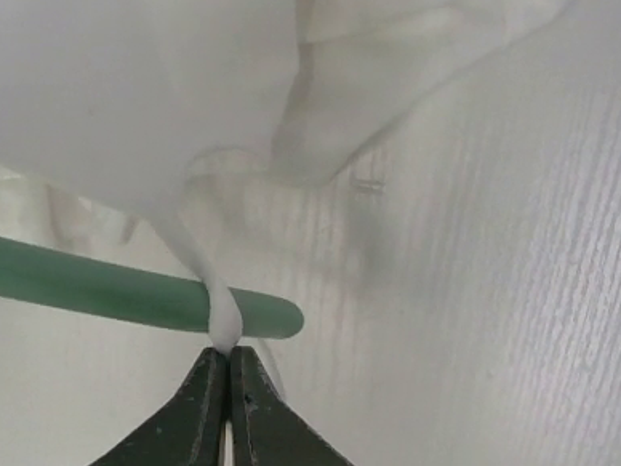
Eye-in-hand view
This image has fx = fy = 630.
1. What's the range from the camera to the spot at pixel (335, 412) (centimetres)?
24.3 cm
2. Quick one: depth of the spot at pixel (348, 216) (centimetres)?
23.0 cm
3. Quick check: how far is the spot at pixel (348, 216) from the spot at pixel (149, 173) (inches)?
2.9 in
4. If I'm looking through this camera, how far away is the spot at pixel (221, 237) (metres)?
0.242 m
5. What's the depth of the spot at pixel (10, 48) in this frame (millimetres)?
225 mm
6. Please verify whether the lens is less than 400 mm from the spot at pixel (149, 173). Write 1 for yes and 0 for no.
1
